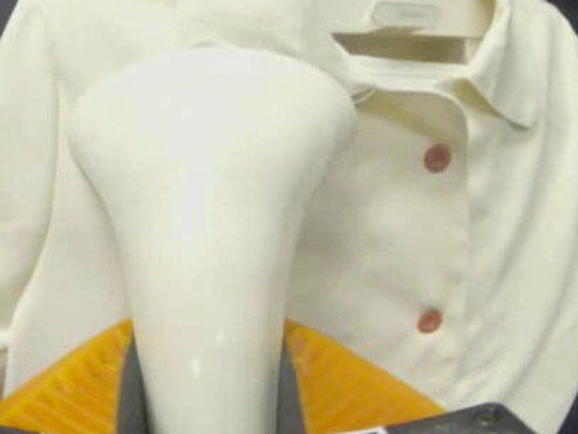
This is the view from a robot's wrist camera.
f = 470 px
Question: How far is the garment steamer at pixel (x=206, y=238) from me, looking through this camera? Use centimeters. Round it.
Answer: 11cm

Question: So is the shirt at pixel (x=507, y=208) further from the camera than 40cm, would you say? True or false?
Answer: false

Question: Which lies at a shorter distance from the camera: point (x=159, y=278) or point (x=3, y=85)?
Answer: point (x=159, y=278)

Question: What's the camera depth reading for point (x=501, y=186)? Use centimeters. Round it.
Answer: 24cm

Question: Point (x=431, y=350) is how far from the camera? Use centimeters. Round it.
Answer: 23cm

